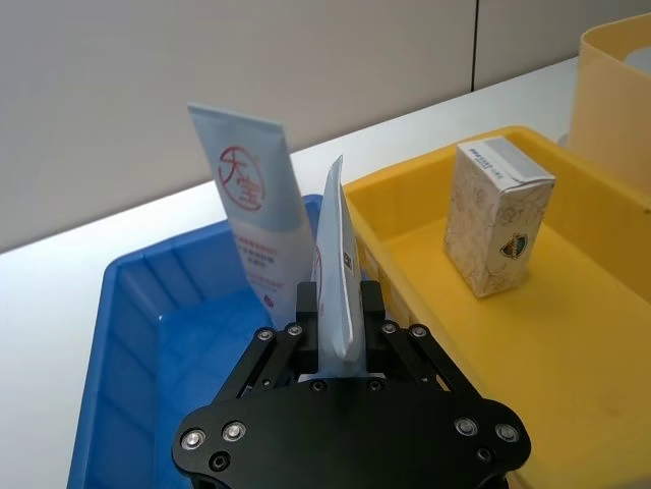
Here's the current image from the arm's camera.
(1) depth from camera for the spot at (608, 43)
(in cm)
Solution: 35.7 cm
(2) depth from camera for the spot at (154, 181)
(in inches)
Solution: 19.0 in
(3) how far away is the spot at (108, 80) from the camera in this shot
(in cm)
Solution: 39.3 cm
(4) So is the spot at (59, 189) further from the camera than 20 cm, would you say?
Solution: yes
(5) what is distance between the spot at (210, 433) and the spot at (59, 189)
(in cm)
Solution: 44.9 cm
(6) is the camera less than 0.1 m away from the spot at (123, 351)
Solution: no
